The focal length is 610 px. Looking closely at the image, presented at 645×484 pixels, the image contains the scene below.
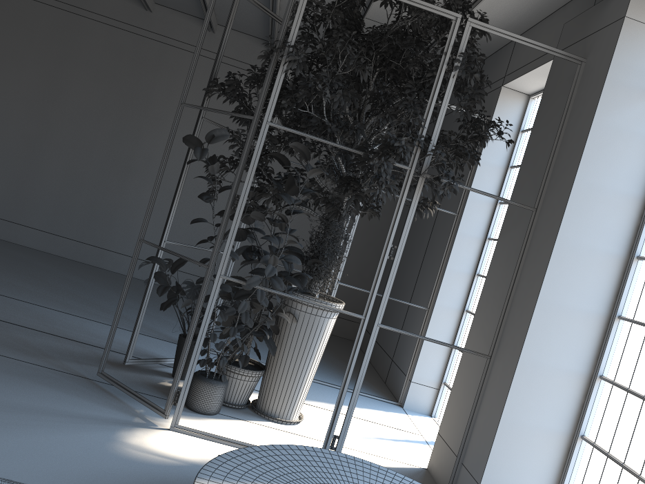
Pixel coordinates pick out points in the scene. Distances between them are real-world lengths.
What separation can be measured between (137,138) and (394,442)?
6.61 meters

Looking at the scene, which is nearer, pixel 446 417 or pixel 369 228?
pixel 446 417

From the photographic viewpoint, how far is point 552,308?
413 centimetres

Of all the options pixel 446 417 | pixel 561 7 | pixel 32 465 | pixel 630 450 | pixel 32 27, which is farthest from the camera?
pixel 32 27

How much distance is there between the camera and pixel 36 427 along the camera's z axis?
373 cm

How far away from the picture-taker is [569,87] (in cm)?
460

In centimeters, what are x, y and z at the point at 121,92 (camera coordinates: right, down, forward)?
(-322, -239, 979)

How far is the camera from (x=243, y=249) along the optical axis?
5420 millimetres

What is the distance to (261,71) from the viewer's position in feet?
16.0

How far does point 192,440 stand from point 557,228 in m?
2.89

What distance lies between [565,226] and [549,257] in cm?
23

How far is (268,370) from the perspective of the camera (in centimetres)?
521

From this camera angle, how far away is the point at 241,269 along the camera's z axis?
10121 millimetres

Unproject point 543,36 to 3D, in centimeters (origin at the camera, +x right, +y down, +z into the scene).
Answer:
(218, -203, 601)

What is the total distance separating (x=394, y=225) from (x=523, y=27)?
341 cm

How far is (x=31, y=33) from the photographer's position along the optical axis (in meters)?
9.61

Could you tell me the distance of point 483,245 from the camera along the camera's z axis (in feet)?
22.5

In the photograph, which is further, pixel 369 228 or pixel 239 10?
pixel 369 228

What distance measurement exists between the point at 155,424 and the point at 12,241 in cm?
673

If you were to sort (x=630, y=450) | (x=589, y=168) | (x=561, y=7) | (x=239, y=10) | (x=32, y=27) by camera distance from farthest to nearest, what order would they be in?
(x=32, y=27) > (x=239, y=10) > (x=561, y=7) > (x=589, y=168) > (x=630, y=450)

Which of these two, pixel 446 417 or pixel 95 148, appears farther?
pixel 95 148

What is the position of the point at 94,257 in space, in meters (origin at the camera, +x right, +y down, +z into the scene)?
(-3.67, 0.26, 9.88)

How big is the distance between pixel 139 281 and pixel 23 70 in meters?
3.79
